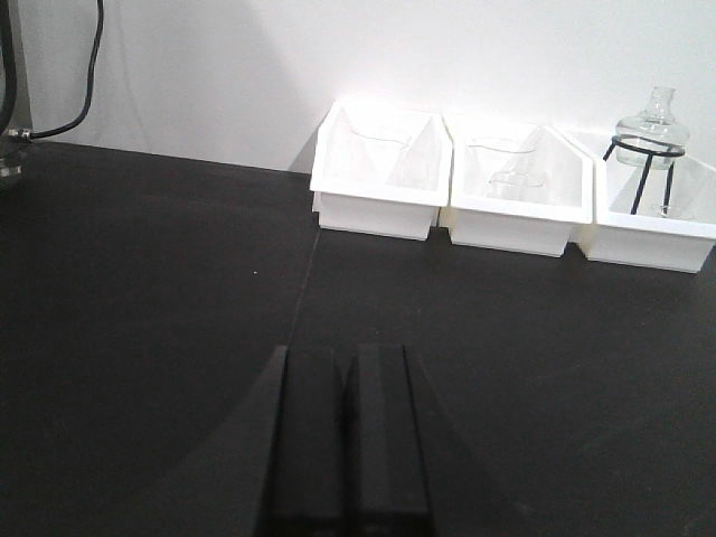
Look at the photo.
Now determine: point column 633, row 490 or point column 535, row 62, which is farther from the camera? -> point column 535, row 62
Relative to the camera, is point column 508, row 253 nearer than point column 47, row 54? (yes/no) -> yes
In this picture, how far from the camera is point column 175, row 189? (Unit: cm) -> 72.7
Tell me the distance from the viewpoint to point column 133, row 33. (Unit: cm) -> 78.1
